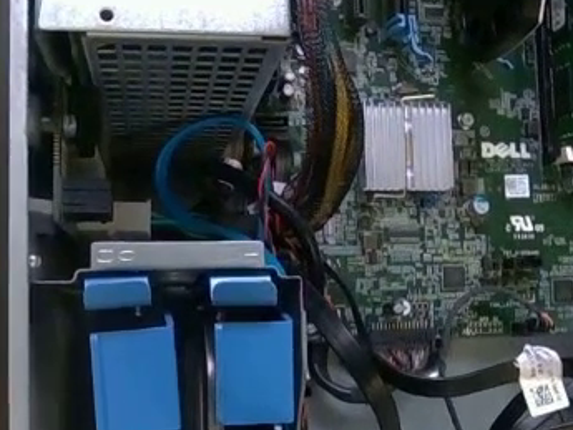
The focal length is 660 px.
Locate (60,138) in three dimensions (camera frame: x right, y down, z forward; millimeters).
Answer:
(-63, -21, 180)

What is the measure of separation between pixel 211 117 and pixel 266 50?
52mm

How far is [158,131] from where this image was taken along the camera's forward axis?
24.2 cm

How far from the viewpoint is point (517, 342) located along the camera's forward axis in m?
0.33

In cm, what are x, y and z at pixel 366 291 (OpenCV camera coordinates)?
(3.7, 3.6, 31.3)

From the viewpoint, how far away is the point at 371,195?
31.9 cm

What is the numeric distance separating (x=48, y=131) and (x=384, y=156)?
0.18 meters

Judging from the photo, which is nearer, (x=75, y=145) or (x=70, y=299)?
(x=70, y=299)

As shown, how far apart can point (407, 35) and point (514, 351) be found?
162mm

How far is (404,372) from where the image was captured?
0.31m

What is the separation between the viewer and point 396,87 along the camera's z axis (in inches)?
12.99

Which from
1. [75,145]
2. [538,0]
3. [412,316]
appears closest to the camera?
[75,145]

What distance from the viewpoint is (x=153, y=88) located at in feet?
0.66

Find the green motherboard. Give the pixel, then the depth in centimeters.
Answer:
[480, 171], 33.4 centimeters

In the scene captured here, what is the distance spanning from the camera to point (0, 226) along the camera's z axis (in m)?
0.15

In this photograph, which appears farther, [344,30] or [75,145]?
[344,30]

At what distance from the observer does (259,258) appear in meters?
0.17
